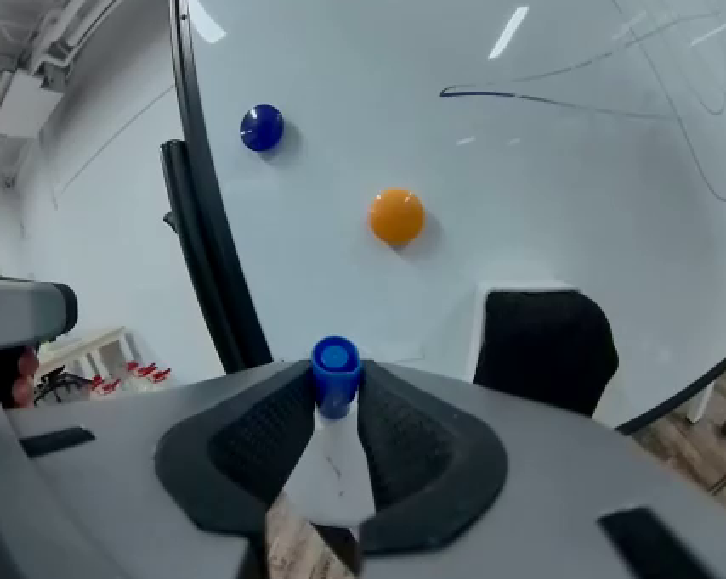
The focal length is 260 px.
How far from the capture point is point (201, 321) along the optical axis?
137.8 centimetres

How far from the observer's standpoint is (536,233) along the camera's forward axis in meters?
0.129

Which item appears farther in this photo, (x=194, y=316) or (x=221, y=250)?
(x=194, y=316)

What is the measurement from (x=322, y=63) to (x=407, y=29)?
0.055m

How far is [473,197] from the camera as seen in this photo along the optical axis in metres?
0.128

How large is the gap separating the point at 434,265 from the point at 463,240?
2.1 cm

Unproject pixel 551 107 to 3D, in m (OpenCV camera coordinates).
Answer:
(0.111, -0.095, 0.105)

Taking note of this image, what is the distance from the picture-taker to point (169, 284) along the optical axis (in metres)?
1.346

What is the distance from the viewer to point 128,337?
1.601 m

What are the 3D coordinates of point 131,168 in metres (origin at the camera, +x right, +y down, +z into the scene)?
(-1.527, -0.730, 1.165)

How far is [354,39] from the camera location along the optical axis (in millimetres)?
106

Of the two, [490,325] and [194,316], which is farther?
[194,316]

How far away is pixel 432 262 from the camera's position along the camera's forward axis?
0.468 feet

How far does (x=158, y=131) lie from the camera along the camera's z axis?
3.487 feet

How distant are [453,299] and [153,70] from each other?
6.902 ft

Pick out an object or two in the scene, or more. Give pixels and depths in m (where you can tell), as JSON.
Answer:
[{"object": "marker", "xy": [335, 381], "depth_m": 0.106}, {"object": "whiteboard", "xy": [570, 56]}]

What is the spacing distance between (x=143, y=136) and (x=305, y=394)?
76.45 inches
